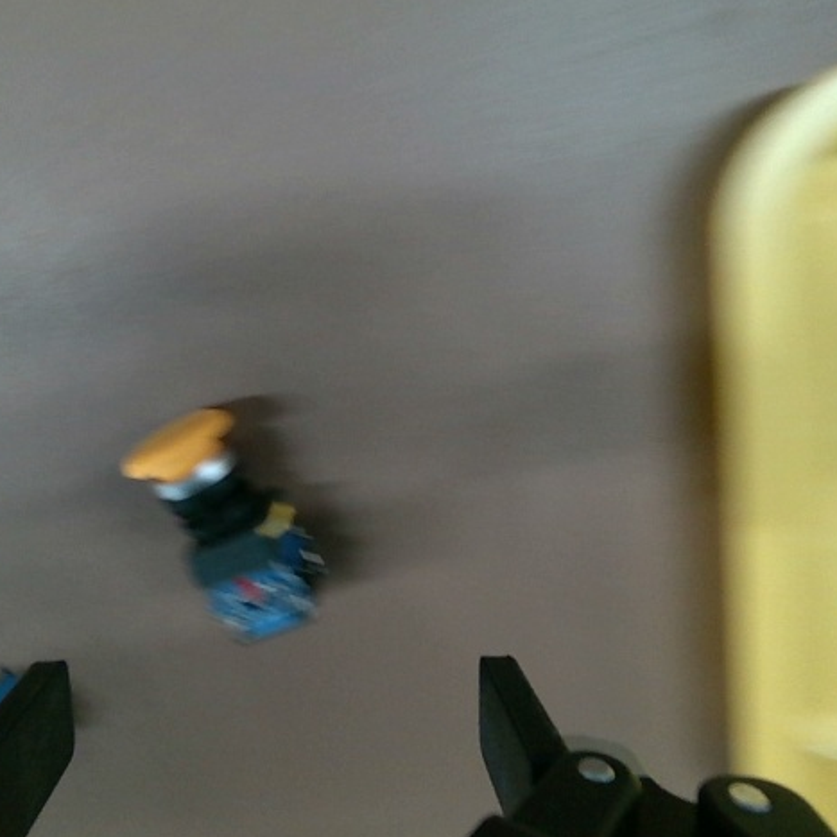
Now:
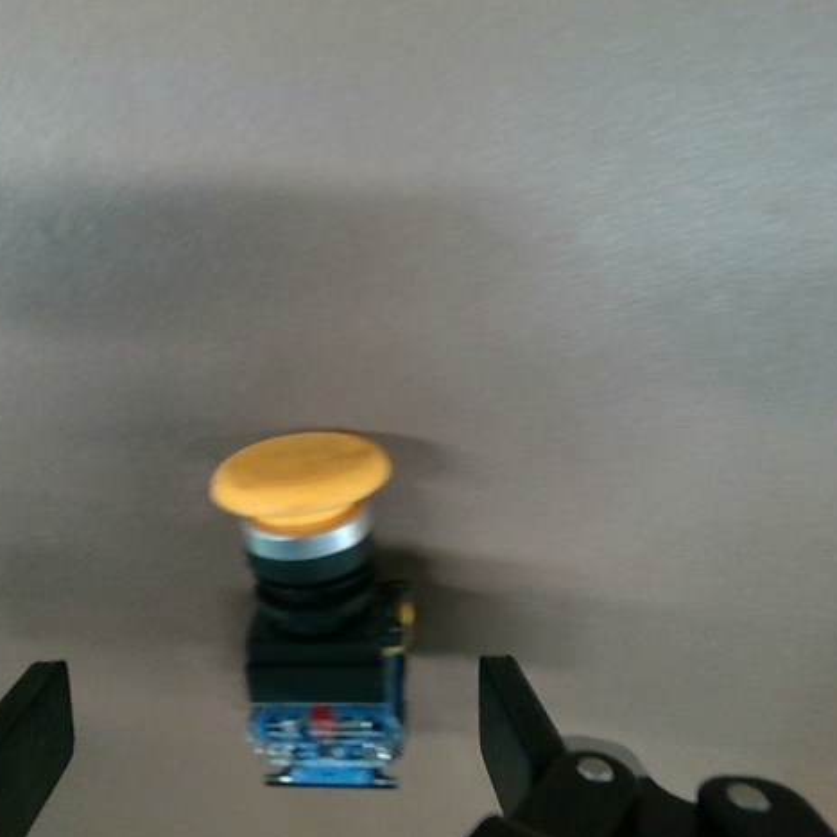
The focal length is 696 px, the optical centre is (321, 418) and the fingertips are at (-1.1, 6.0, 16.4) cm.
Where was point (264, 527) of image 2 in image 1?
[164, 481]
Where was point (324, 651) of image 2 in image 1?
[232, 546]
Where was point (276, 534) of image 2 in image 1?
[173, 483]
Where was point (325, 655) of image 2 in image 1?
[233, 548]
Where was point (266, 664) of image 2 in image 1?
[202, 566]
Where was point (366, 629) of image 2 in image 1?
[252, 523]
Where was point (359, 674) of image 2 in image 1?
[257, 553]
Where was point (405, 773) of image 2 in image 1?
[325, 613]
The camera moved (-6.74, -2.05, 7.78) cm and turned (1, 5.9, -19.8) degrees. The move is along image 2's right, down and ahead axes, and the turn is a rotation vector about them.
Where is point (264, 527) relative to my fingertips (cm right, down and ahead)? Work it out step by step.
Same point in image 1: (164, 481)
Lens distortion: small
Without the rotation = (164, 481) rotated by (-1, -5.9, 19.8) degrees = (73, 424)
Shift in x = 73 - 264 = -191 px
Pixels from centre = 73 - 321 = -248 px
Depth = (focal length × move right - pixels from centre × move ahead) / shift = (696 × (-6.74) - (-248) × 7.78) / (-191) = (-4691.04 - (-1929.44)) / (-191) = -2761.6 / (-191) = 14.5 cm
Right of the camera = (x - centre x) × depth / focal length = (264 - 321) × 14.5 / 696 = -1.2 cm
Down from the camera = (y - centre y) × depth / focal length = (527 - 418) × 14.5 / 696 = 2.3 cm
From the fingertips = (right, down, depth) - fingertips = (-1.2, 2.3, 14.5) - (-1.1, 6.0, 16.4) = (-0.1, -3.7, -1.9) cm
Between the fingers? no
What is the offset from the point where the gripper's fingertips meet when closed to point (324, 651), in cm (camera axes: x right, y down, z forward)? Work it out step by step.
Same point in image 1: (232, 546)
Lens distortion: small
Without the rotation = (232, 546) rotated by (-1, -5.9, 19.8) degrees = (117, 510)
Shift in x = 117 - 324 = -207 px
Pixels from centre = 117 - 321 = -204 px
Depth = (focal length × move right - pixels from centre × move ahead) / shift = (696 × (-6.74) - (-204) × 7.78) / (-207) = (-4691.04 - (-1587.12)) / (-207) = -3103.92 / (-207) = 15.0 cm
Right of the camera = (x - centre x) × depth / focal length = (324 - 321) × 15.0 / 696 = 0.1 cm
Down from the camera = (y - centre y) × depth / focal length = (651 - 418) × 15.0 / 696 = 5.0 cm
From the fingertips = (right, down, depth) - fingertips = (0.1, 5.0, 15.0) - (-1.1, 6.0, 16.4) = (1.2, -1.0, -1.4) cm
Between the fingers? maybe
